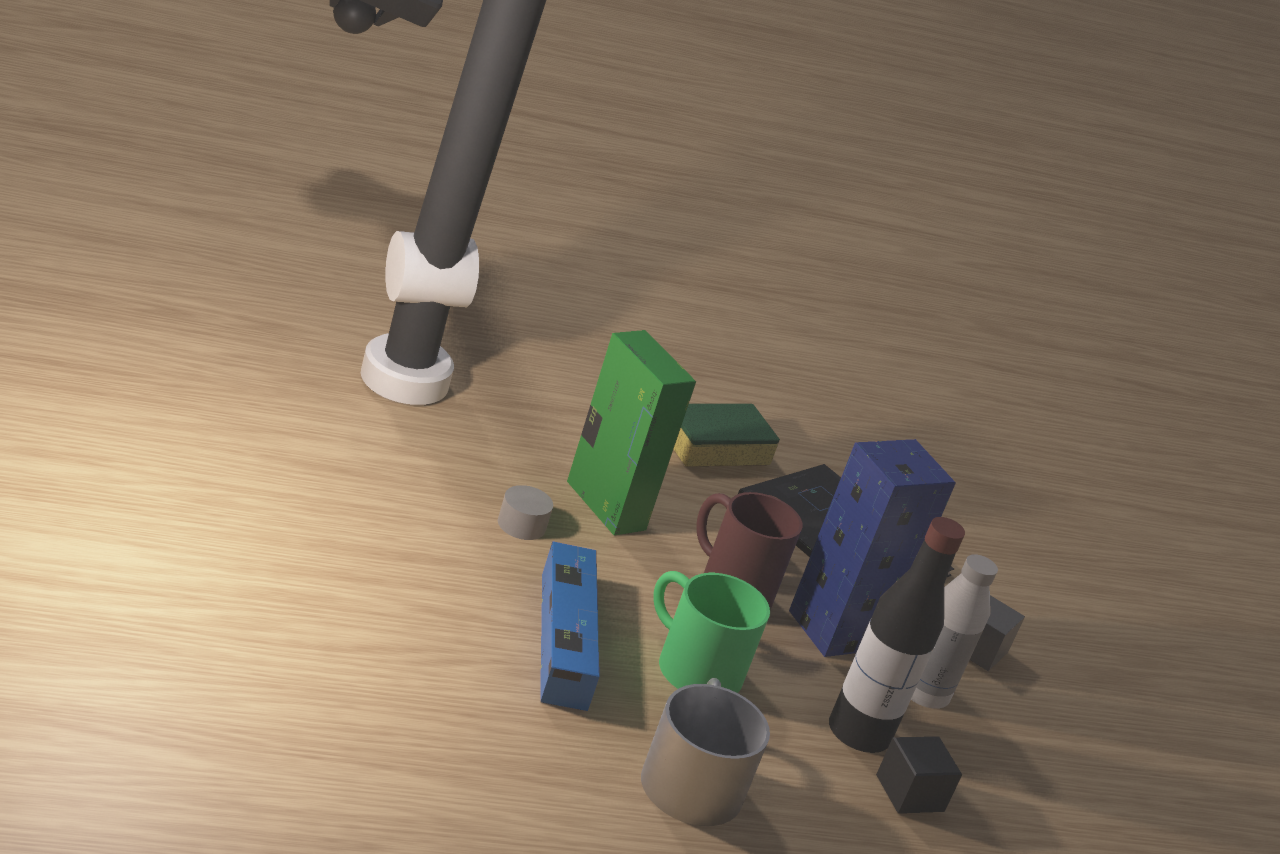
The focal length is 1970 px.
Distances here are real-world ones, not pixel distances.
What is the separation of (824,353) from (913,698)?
2.095ft

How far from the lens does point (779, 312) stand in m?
2.436

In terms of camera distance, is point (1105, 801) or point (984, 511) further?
point (984, 511)

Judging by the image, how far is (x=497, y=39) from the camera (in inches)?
70.68

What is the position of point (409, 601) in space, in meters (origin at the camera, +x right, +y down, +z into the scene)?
(-0.206, 0.156, 1.761)

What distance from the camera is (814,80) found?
315.5cm

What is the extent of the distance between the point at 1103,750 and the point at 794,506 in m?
0.404

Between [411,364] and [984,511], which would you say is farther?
[984,511]

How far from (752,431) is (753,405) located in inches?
2.18

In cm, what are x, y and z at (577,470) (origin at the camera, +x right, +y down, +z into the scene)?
(-6.3, 4.4, 197.2)

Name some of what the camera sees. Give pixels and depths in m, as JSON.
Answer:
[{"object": "mug", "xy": [699, 772], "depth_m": 1.589}, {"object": "cylinder", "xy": [525, 512], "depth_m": 1.873}]

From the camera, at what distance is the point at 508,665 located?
172.4cm

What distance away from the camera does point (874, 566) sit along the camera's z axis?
1.812m

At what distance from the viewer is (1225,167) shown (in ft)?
10.967

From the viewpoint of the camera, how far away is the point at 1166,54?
3.802 metres

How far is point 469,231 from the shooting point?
194.7 centimetres

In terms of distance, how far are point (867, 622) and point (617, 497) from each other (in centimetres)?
27.1

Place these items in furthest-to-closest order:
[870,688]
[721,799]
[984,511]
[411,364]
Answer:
[984,511], [411,364], [870,688], [721,799]
